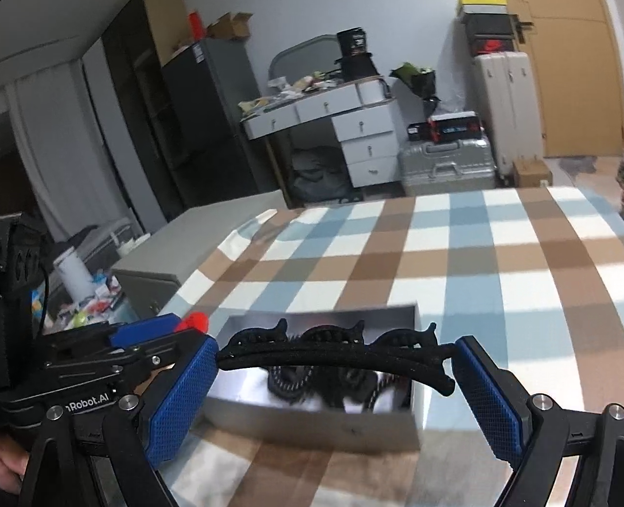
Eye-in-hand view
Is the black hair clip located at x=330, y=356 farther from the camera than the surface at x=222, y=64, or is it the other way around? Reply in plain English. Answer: Between the black hair clip located at x=330, y=356 and the surface at x=222, y=64, the more distant from the lens is the surface at x=222, y=64.
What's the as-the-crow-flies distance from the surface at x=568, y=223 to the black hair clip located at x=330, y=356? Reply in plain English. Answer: The direct distance between the surface at x=568, y=223 and the black hair clip located at x=330, y=356 works out to 41.8 centimetres.
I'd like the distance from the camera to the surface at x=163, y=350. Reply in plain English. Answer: The distance between the camera and the surface at x=163, y=350 comes out to 15.4 centimetres.
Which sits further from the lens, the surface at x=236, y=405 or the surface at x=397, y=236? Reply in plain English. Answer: For the surface at x=397, y=236 versus the surface at x=236, y=405, the deeper object is the surface at x=397, y=236.
